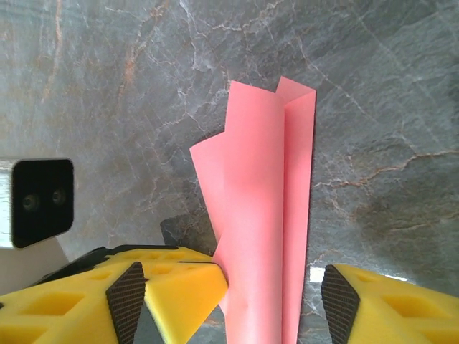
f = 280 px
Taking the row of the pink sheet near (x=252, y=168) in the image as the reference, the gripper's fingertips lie below it.
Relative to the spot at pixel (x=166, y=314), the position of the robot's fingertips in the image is higher.
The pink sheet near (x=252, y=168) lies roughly 0.04 m from the fingertips.
